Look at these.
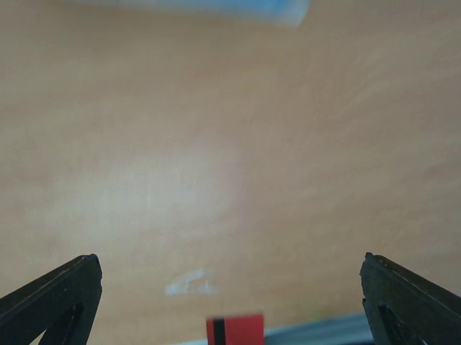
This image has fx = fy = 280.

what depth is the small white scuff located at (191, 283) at approx. 24.0cm
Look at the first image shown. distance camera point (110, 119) approx. 17.6cm
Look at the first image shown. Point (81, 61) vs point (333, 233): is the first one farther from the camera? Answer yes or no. no
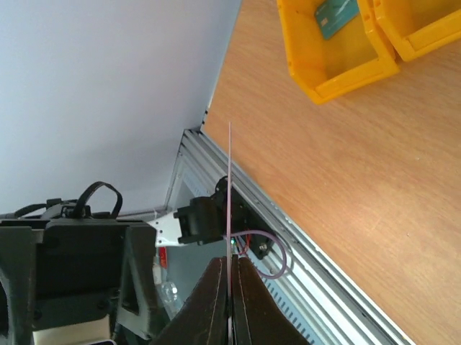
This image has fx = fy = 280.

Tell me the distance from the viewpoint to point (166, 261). approx. 92.8cm
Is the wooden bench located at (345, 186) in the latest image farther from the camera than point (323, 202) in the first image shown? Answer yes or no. yes
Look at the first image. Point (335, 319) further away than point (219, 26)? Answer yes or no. yes
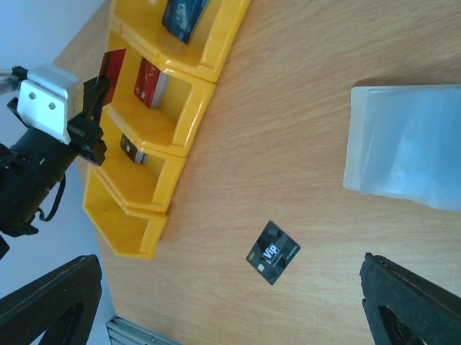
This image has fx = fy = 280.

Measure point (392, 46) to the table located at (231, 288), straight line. approx. 39.1cm
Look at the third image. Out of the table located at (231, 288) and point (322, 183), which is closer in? point (322, 183)
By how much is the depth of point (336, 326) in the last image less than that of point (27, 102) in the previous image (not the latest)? 20.1cm
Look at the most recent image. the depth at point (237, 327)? approx. 46.4cm
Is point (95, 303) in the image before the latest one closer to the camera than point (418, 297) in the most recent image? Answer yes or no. no
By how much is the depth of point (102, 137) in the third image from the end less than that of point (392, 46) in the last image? 7.3cm
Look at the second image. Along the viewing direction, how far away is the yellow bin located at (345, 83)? approx. 37.5cm
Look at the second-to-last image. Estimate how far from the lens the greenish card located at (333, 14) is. approx. 42.0cm
